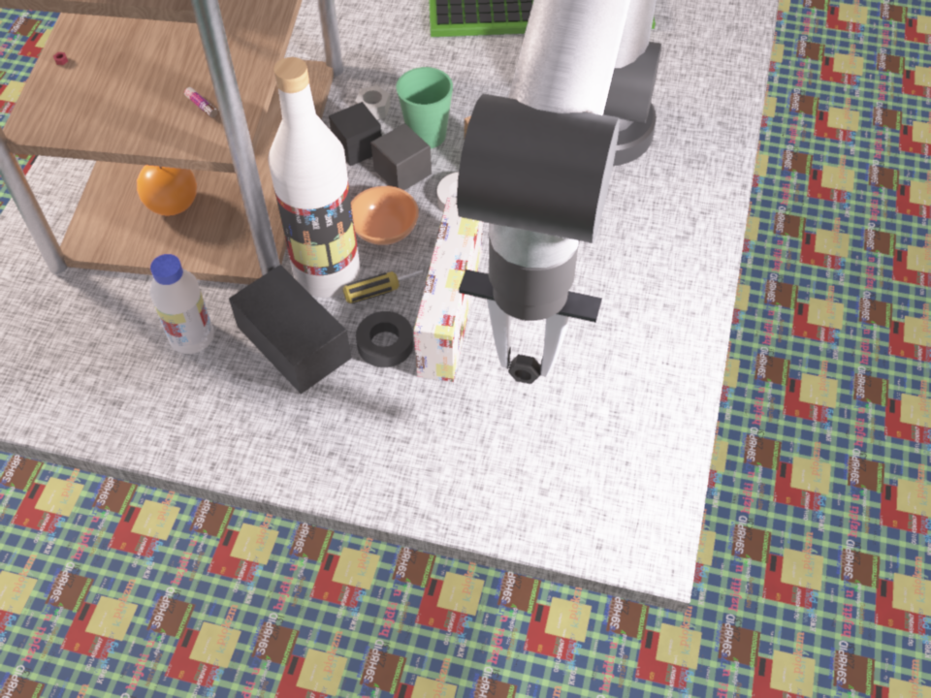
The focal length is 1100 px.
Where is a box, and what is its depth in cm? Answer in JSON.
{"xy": [291, 329], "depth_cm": 114.8}
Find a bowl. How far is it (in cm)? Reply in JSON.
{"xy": [384, 214], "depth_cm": 130.2}
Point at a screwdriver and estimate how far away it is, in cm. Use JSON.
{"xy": [374, 286], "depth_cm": 122.3}
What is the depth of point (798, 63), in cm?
275.7
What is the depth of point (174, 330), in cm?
116.2
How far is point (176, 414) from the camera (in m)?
1.16
